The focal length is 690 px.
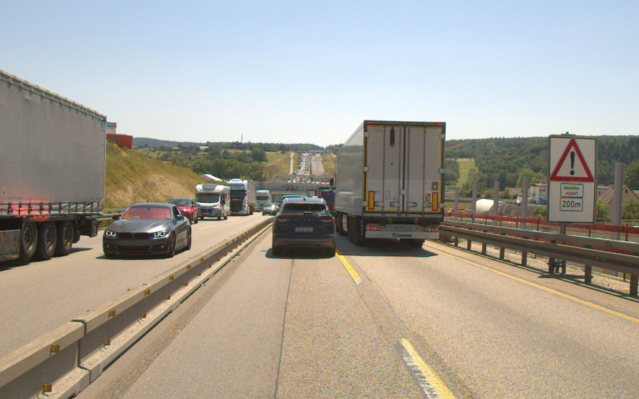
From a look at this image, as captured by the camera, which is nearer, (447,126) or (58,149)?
(58,149)

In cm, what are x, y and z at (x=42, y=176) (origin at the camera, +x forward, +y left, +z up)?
(1619, 654, 52)

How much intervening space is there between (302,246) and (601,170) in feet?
25.4

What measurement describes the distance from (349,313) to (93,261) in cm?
970

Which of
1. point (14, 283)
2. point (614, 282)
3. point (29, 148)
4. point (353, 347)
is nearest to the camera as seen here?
point (353, 347)

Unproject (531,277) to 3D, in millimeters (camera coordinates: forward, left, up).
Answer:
(14683, -4546, -1584)

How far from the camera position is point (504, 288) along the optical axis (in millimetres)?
12634

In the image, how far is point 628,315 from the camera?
972 cm

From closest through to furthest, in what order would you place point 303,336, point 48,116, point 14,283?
point 303,336 → point 14,283 → point 48,116

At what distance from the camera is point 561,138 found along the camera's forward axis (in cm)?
1622

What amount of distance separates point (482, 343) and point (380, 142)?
557 inches

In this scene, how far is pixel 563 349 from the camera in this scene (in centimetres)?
728

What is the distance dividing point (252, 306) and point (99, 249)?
40.9 feet

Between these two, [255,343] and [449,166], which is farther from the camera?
[449,166]

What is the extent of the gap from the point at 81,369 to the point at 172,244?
42.7ft

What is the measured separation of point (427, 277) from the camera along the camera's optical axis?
14.3 metres

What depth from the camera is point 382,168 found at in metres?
21.3

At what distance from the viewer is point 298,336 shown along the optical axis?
7847 mm

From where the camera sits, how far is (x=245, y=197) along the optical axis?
77.5 metres

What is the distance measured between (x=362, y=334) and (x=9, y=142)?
31.9 ft

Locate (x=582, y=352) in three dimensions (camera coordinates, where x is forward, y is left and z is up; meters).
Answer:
(7.11, -2.73, -1.52)

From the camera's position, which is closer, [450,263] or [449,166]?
[450,263]

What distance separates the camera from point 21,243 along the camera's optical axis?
15112 millimetres
